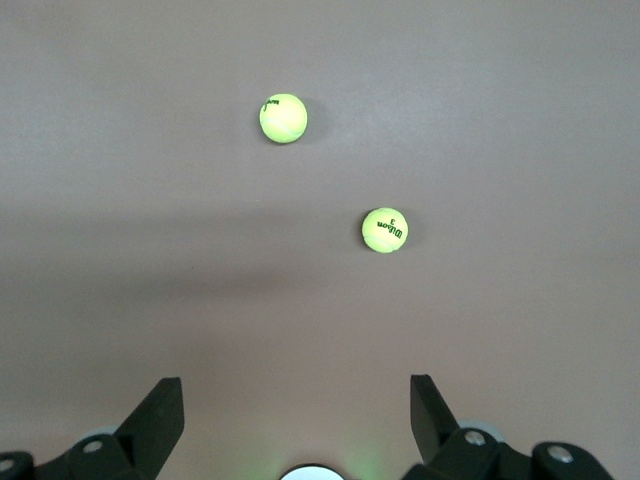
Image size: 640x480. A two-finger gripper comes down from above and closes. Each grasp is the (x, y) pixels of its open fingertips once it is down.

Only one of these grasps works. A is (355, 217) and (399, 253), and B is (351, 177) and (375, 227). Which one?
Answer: A

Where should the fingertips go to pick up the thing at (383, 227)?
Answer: [[362, 248], [405, 208]]

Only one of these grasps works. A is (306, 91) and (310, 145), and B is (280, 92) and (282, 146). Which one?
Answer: B

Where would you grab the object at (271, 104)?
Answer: [[261, 139], [307, 98]]

